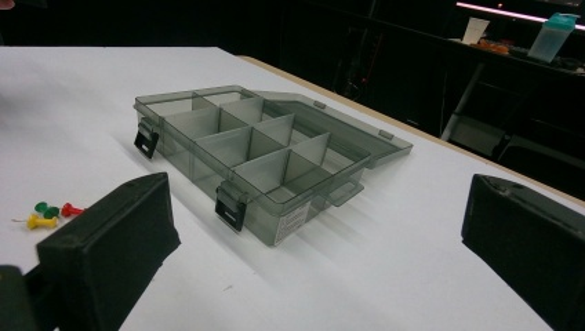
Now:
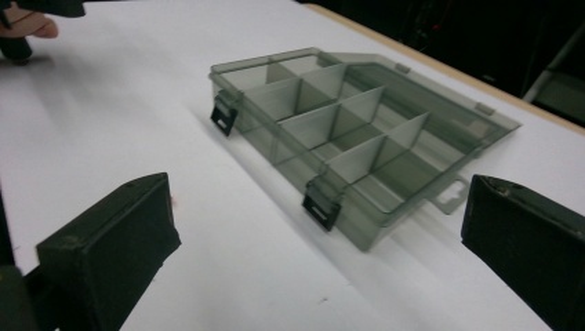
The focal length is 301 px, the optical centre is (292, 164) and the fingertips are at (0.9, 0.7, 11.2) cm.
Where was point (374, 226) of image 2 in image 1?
[274, 219]
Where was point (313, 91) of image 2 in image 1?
[232, 119]
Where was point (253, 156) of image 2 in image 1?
[174, 175]
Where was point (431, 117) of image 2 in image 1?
[336, 139]
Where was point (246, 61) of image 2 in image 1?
[170, 94]
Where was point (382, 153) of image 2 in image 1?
[290, 166]
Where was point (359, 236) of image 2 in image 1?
[264, 233]
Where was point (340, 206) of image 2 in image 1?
[244, 204]
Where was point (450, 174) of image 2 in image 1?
[343, 177]
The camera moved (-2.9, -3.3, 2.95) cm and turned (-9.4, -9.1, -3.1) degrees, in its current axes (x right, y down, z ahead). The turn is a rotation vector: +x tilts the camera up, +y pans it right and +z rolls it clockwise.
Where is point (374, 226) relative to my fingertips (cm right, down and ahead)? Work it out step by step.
Match in image 1: (274, 219)
Lens distortion: small
Corrected for the turn = (274, 219) rotated by (9.4, 9.1, 3.1) degrees = (320, 169)
Disparity in y = 169 − 226 = -57 px
Pixels from centre = 169 − 164 = 5 px
Depth = (focal length × move down − pixels from centre × move ahead) ÷ disparity = (301 × (-3.3) − 5 × 2.95) ÷ (-57) = (-993.3 − 14.75) ÷ (-57) = -1008.05 ÷ (-57) = 17.7 cm
Right of the camera = (x − centre x) × depth ÷ focal length = (374 − 292) × 17.7 ÷ 301 = 4.8 cm
Down from the camera = (y − centre y) × depth ÷ focal length = (226 − 164) × 17.7 ÷ 301 = 3.6 cm
From the fingertips = (right, down, depth) − fingertips = (4.8, 3.6, 17.7) − (0.9, 0.7, 11.2) = (3.9, 2.9, 6.5) cm
Between the fingers? no
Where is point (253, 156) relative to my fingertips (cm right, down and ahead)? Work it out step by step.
Match in image 1: (174, 175)
Lens distortion: small
Corrected for the turn = (174, 175) rotated by (9.4, 9.1, 3.1) degrees = (227, 121)
Disparity in y = 121 − 156 = -35 px
Pixels from centre = 121 − 164 = -43 px
Depth = (focal length × move down − pixels from centre × move ahead) ÷ disparity = (301 × (-3.3) − (-43) × 2.95) ÷ (-35) = (-993.3 − (-126.85)) ÷ (-35) = -866.45 ÷ (-35) = 24.8 cm
Right of the camera = (x − centre x) × depth ÷ focal length = (253 − 292) × 24.8 ÷ 301 = -3.2 cm
Down from the camera = (y − centre y) × depth ÷ focal length = (156 − 164) × 24.8 ÷ 301 = -0.7 cm
From the fingertips = (right, down, depth) − fingertips = (-3.2, -0.7, 24.8) − (0.9, 0.7, 11.2) = (-4.1, -1.4, 13.6) cm
Between the fingers? no
